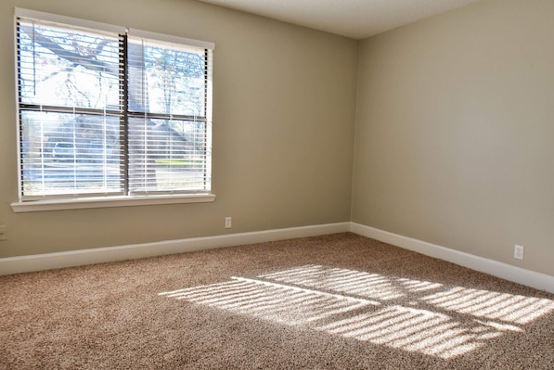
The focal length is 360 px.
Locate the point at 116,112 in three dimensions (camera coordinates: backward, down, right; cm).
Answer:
(-333, -68, -151)

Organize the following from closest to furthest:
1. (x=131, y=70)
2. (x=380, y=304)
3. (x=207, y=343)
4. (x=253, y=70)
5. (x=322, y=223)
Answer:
1. (x=207, y=343)
2. (x=380, y=304)
3. (x=131, y=70)
4. (x=253, y=70)
5. (x=322, y=223)

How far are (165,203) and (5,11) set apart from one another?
2058mm

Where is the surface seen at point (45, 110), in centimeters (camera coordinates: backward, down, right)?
(-302, -63, -197)

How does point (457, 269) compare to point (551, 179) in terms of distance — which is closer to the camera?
point (551, 179)

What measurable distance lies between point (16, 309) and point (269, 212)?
8.52 feet

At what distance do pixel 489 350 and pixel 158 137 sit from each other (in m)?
3.17

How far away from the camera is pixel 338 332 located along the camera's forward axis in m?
2.23

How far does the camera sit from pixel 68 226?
3.20 metres

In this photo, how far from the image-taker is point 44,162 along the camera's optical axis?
9.99ft

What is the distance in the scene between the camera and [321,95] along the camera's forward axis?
456 cm

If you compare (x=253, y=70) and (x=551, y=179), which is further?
(x=253, y=70)

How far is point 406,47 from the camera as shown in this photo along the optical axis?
417 centimetres

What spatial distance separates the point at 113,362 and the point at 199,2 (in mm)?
3319

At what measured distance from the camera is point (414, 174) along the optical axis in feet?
13.6

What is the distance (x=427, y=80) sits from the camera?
3965mm

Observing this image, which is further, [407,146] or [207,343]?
[407,146]

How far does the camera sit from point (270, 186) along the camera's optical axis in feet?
14.1

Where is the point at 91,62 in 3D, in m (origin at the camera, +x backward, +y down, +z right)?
(-3.18, -1.10, -1.66)

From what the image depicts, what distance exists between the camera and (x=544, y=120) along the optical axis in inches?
119

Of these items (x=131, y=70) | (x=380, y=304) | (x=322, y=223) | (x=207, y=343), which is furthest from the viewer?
(x=322, y=223)

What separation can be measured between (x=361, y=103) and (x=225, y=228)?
2454mm

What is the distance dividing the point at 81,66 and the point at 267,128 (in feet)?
6.47
